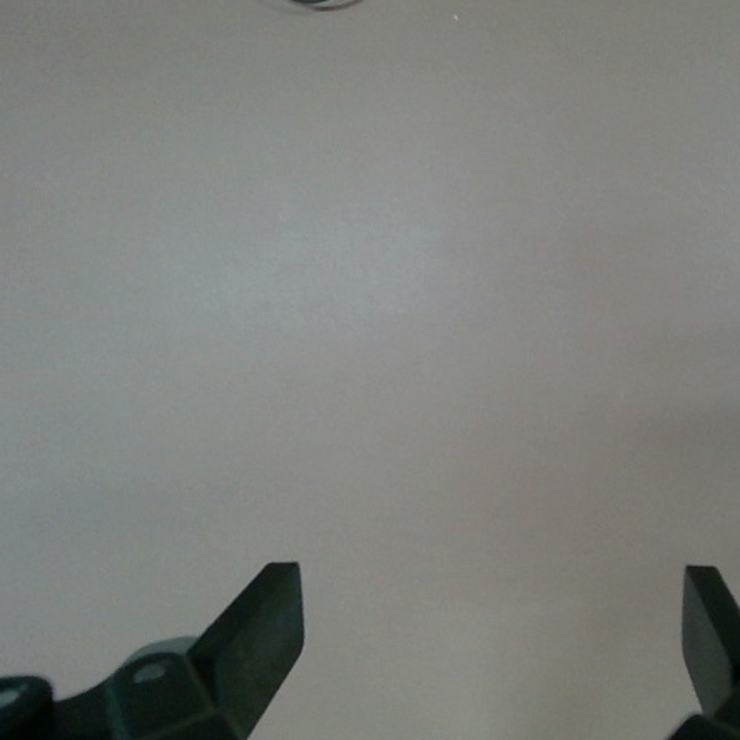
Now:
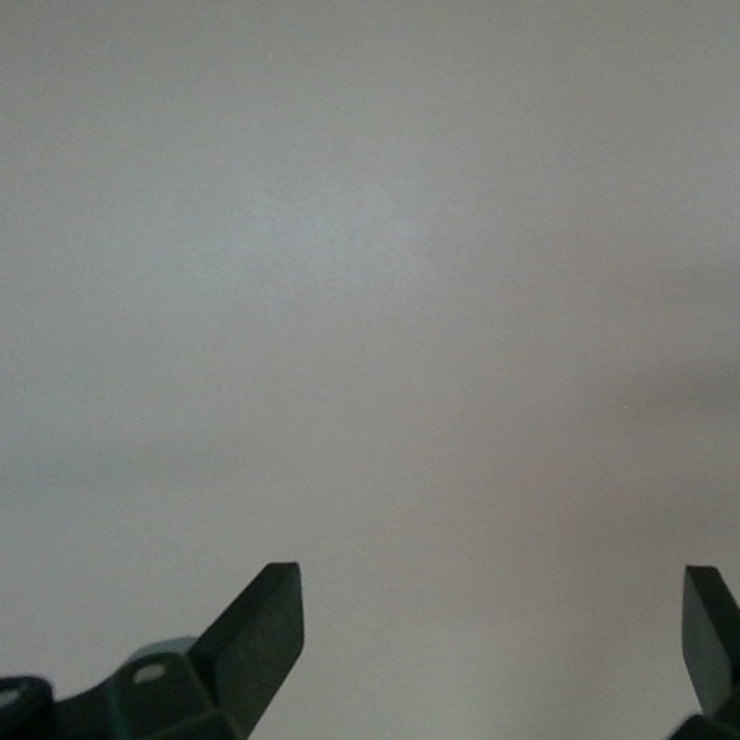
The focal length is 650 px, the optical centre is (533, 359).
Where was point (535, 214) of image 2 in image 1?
[535, 217]
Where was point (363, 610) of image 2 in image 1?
[376, 592]
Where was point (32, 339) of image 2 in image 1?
[80, 337]
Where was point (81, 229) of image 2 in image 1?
[127, 236]
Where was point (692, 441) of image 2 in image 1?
[685, 427]
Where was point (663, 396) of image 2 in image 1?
[657, 385]
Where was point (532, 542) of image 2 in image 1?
[535, 525]
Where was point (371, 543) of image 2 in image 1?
[384, 527]
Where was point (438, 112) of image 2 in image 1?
[447, 128]
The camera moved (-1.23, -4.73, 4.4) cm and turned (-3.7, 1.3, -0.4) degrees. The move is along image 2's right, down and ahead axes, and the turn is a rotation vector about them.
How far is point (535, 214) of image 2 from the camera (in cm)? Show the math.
In image 1: (535, 217)
Lens distortion: small
Corrected for the turn = (535, 217) rotated by (3.7, -1.3, 0.4) degrees = (521, 172)
Shift in y = 172 - 214 = -42 px
Pixels from centre = 172 - 359 = -187 px
Depth = (focal length * move down - pixels from centre * move ahead) / shift = (650 * (-4.73) - (-187) * 4.4) / (-42) = (-3074.5 - (-822.8)) / (-42) = -2251.7 / (-42) = 53.6 cm
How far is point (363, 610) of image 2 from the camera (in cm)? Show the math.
In image 1: (376, 592)
Lens distortion: small
Corrected for the turn = (376, 592) rotated by (3.7, -1.3, 0.4) degrees = (362, 546)
Shift in y = 546 - 610 = -64 px
Pixels from centre = 546 - 359 = 187 px
Depth = (focal length * move down - pixels from centre * move ahead) / shift = (650 * (-4.73) - 187 * 4.4) / (-64) = (-3074.5 - 822.8) / (-64) = -3897.3 / (-64) = 60.9 cm
